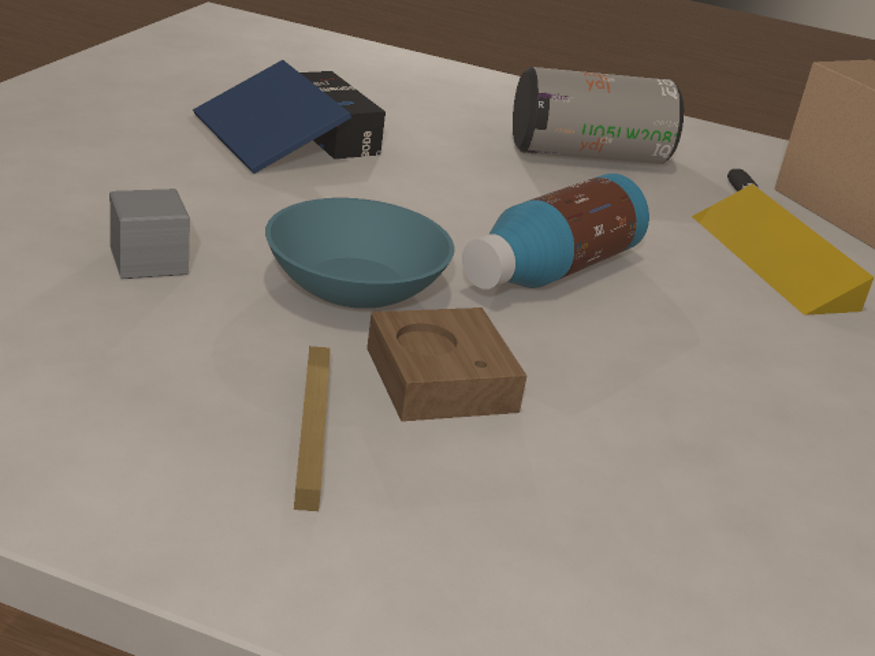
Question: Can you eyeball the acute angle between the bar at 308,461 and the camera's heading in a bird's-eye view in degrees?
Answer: 7°.

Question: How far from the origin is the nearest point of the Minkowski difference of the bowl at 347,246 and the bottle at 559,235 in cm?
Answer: 0.7 centimeters.

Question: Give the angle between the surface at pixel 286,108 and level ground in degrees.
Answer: 27°.

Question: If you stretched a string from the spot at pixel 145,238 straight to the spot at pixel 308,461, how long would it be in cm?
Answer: 20.0 centimeters.

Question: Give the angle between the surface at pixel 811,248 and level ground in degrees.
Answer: 30°.

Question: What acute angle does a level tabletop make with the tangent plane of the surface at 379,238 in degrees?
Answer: 48°.

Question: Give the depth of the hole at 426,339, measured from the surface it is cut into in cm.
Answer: 0.5 centimeters.

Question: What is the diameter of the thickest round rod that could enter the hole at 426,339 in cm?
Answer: 3.2 centimeters.

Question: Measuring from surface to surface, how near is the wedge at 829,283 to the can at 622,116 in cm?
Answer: 7.2 centimeters.

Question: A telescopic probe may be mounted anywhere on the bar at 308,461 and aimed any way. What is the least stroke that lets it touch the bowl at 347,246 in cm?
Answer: 4.2 centimeters.

